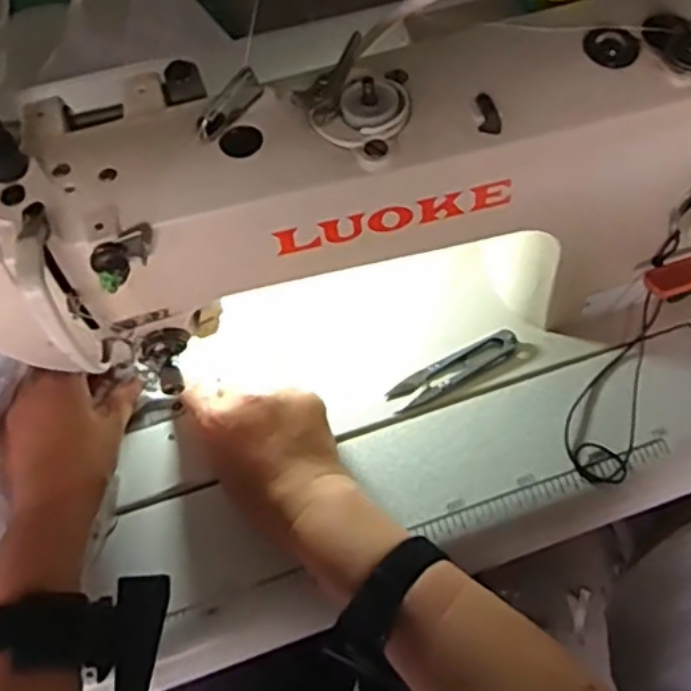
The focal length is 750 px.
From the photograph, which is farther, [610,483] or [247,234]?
[610,483]

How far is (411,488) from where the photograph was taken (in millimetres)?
519

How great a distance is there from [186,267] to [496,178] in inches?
6.50

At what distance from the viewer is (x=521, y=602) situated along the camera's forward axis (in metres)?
1.22

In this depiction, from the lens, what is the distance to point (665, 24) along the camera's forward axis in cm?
37.7

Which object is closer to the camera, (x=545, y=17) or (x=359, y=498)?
(x=545, y=17)

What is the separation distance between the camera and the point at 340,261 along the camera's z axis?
411 mm

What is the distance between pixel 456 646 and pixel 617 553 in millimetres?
903

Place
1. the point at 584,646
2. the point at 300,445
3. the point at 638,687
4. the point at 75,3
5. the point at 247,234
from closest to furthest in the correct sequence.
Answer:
1. the point at 247,234
2. the point at 300,445
3. the point at 638,687
4. the point at 584,646
5. the point at 75,3

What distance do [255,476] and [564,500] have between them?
20.6 cm

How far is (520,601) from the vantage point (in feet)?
4.02

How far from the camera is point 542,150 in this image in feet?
1.23

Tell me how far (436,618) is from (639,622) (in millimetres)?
425

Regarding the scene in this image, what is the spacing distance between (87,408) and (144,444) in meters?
0.06

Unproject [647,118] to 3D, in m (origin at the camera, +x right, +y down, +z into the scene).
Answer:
(0.158, -0.119, 0.373)

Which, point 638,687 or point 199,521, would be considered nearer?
point 199,521

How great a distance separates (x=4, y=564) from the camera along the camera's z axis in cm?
44.9

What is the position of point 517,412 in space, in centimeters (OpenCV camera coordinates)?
(12.5, 4.8, 53.4)

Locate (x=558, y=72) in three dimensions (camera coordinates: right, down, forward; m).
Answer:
(0.113, -0.144, 0.380)

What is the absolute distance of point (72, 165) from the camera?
37.6cm

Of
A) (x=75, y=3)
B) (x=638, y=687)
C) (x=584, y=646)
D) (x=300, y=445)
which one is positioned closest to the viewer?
(x=300, y=445)

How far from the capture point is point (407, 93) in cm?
37.4

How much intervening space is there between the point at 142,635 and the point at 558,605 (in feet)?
3.02
